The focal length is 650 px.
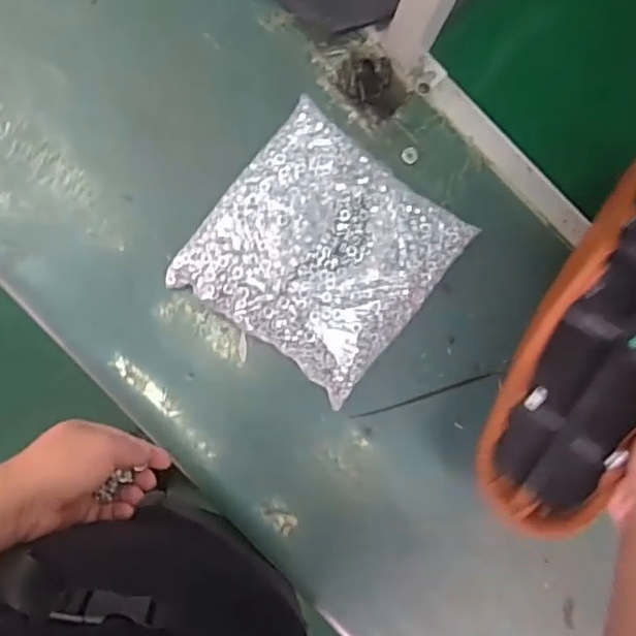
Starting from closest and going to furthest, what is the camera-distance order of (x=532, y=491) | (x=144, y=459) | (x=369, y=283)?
(x=144, y=459) → (x=532, y=491) → (x=369, y=283)

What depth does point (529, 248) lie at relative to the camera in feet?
2.448

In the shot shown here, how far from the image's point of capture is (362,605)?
74.9 cm

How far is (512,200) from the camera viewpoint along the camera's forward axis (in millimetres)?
761

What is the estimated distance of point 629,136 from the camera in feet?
4.692

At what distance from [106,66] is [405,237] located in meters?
0.397

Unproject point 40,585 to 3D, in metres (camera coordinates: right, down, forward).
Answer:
(-0.151, 0.146, 0.352)

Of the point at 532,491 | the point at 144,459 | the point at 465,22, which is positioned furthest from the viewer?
the point at 465,22

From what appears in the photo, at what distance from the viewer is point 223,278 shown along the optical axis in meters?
0.690

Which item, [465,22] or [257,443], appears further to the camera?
[465,22]

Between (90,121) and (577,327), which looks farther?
(90,121)

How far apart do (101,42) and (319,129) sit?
0.276 metres

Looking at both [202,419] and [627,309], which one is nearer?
[627,309]

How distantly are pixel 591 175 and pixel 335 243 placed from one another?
1053 millimetres

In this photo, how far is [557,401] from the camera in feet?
2.014

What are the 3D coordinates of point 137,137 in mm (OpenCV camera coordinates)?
(-205, -205, 737)

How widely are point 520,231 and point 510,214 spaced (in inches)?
0.96

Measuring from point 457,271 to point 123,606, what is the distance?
52.7cm

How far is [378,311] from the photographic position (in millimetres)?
702

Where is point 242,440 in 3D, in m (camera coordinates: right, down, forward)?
(-0.087, 0.140, 0.743)

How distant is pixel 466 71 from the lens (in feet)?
5.335

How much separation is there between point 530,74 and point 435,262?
99.7 cm

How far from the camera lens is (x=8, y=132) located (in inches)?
28.78
